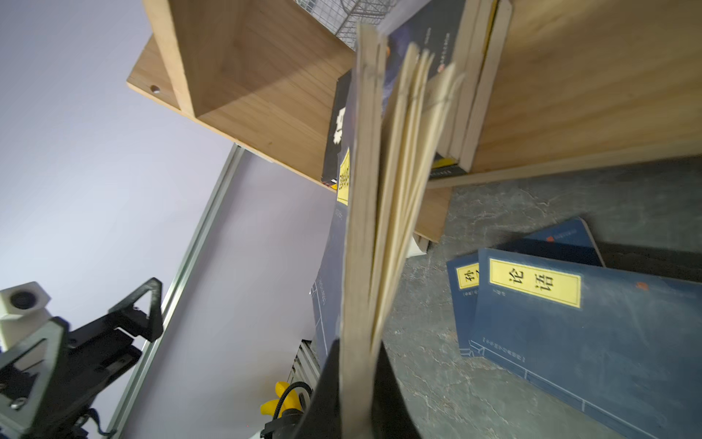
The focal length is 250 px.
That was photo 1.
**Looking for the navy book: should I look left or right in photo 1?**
right

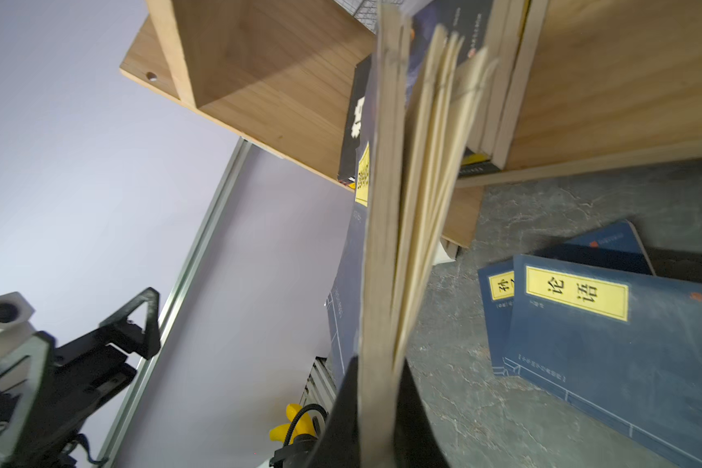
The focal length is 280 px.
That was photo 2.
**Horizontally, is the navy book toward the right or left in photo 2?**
right

